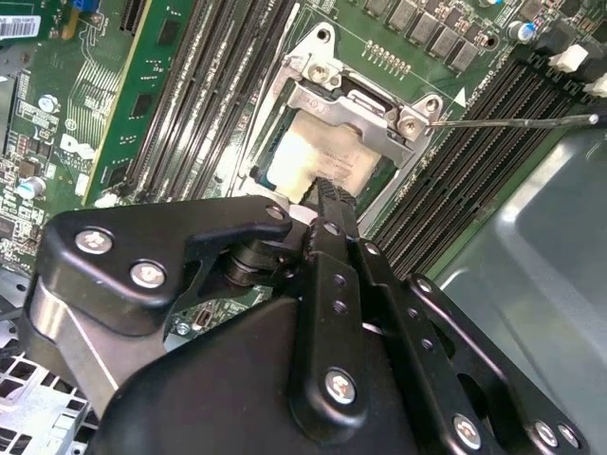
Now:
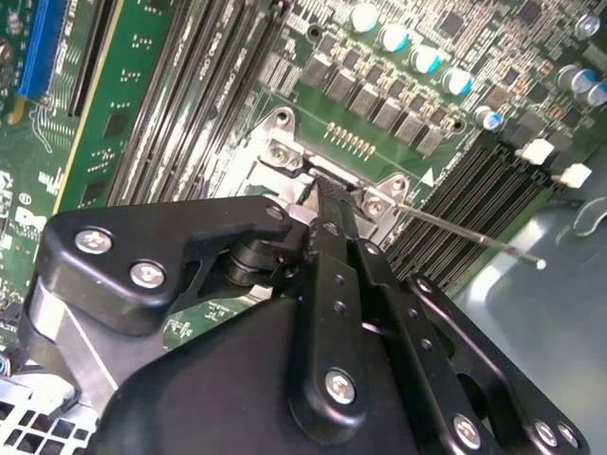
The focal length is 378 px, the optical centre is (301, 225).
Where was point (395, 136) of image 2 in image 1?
[431, 51]
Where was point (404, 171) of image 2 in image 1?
[438, 90]
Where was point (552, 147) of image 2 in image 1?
[586, 53]
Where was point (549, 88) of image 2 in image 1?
[582, 0]
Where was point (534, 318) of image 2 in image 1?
[567, 228]
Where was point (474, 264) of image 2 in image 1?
[503, 190]
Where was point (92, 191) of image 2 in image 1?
[142, 104]
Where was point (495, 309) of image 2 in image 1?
[527, 232]
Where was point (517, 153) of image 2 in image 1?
[551, 61]
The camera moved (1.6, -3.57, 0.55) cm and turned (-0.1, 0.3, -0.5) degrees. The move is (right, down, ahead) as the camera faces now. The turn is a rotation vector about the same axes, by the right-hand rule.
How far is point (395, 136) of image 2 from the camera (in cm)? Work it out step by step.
Match in image 1: (431, 51)
Lens distortion: small
With the camera's turn undone = (431, 51) rotated by (0.1, -0.3, 0.5) degrees = (430, 52)
Parallax in y = 52 - 136 = -84 px
Pixels from centre = 52 - 225 = -173 px
Depth = (focal length · move down - pixels from centre · move ahead) / parallax = (378 · (-3.57) - (-173) · 0.55) / (-84) = (-1349.46 - (-95.15)) / (-84) = -1254.31 / (-84) = 14.9 cm
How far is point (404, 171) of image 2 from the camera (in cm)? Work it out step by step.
Match in image 1: (438, 90)
Lens distortion: small
With the camera's turn undone = (438, 90) rotated by (0.1, -0.3, 0.5) degrees = (437, 91)
Parallax in y = 91 - 171 = -80 px
Pixels from centre = 91 - 225 = -134 px
Depth = (focal length · move down - pixels from centre · move ahead) / parallax = (378 · (-3.57) - (-134) · 0.55) / (-80) = (-1349.46 - (-73.7)) / (-80) = -1275.76 / (-80) = 15.9 cm
